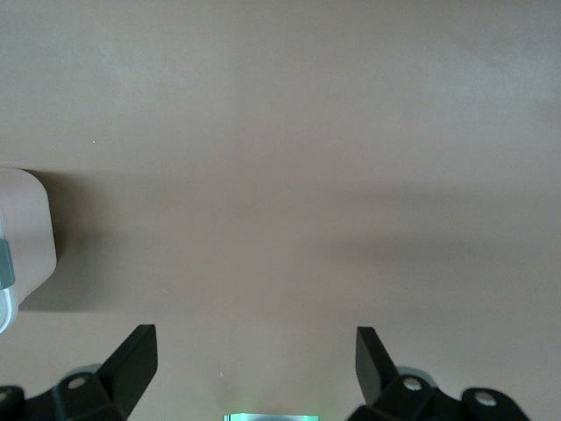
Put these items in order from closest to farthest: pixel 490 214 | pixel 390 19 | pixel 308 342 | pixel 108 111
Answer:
1. pixel 390 19
2. pixel 108 111
3. pixel 490 214
4. pixel 308 342

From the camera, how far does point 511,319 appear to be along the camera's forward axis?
622 millimetres

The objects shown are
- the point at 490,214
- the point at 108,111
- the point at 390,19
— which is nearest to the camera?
the point at 390,19

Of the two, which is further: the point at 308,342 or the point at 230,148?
the point at 308,342

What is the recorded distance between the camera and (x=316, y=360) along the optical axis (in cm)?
64.4

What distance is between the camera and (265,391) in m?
0.663

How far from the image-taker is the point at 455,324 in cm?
62.4

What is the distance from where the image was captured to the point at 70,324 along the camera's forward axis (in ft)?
2.033

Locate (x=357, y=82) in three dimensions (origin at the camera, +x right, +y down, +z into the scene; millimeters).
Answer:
(113, -196, 511)

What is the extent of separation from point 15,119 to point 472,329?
33.78 inches

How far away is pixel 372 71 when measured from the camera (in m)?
0.507

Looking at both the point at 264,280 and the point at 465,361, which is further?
the point at 465,361

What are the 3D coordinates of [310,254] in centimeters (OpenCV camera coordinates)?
(4.8, 7.4, 58.6)

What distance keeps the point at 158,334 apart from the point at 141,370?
21.60 inches

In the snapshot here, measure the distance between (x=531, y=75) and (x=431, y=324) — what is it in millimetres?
441

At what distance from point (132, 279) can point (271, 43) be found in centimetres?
45.4

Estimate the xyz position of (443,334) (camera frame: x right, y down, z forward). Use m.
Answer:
(0.302, 0.230, 0.630)

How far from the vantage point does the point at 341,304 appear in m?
0.612

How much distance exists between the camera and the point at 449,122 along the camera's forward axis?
20.77 inches

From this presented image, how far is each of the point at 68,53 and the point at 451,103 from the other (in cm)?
58.3

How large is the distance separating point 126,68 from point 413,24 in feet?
1.406

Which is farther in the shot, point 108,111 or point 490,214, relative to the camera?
point 490,214

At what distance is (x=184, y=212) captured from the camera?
1.850 ft
